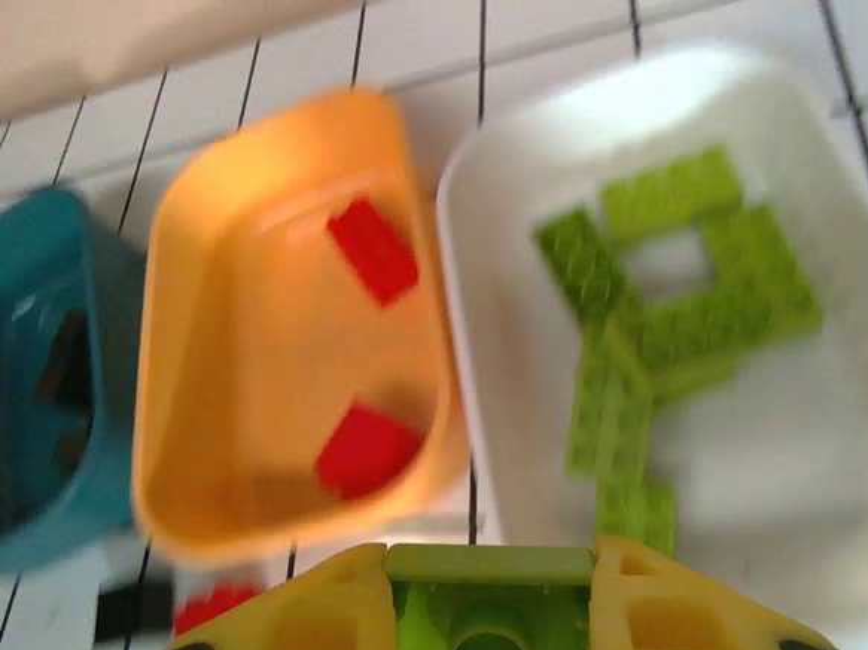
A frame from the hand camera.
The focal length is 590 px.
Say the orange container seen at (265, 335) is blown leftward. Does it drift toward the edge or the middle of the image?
The edge
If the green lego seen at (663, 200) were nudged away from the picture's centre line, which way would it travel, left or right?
Right
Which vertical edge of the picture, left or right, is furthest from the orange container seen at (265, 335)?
Right
